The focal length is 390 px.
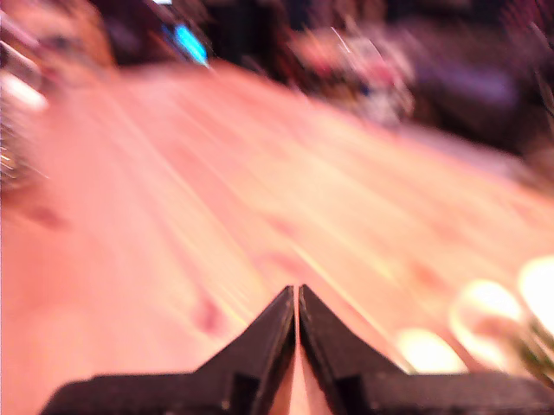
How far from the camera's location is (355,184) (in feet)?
1.39

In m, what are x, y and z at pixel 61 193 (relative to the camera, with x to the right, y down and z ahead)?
(-0.216, -0.017, 0.389)

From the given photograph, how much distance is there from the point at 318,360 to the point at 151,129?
1.604ft

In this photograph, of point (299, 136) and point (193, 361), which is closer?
point (193, 361)

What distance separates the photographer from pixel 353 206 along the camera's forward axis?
390 millimetres

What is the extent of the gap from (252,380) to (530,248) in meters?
0.36

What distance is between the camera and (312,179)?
430mm

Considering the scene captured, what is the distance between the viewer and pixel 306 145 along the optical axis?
0.50 m

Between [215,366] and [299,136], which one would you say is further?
[299,136]

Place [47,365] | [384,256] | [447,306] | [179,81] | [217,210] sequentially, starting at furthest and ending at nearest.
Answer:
[179,81] → [217,210] → [384,256] → [447,306] → [47,365]

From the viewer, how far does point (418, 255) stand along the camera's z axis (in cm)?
33.3

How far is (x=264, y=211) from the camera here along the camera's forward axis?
378mm

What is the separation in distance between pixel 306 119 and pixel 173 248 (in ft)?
1.04

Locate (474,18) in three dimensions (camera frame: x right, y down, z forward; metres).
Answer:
(0.849, -0.837, 1.707)

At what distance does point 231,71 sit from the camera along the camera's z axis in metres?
0.75

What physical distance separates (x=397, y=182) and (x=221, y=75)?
1.421 ft

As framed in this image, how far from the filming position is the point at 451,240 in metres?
0.35

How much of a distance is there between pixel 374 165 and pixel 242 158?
0.16 m

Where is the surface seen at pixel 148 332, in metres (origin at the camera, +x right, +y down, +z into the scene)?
(-0.087, 0.081, 0.260)

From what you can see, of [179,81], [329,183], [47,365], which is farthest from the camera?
[179,81]

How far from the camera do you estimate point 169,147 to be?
1.570ft

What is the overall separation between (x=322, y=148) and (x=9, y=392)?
1.270 feet
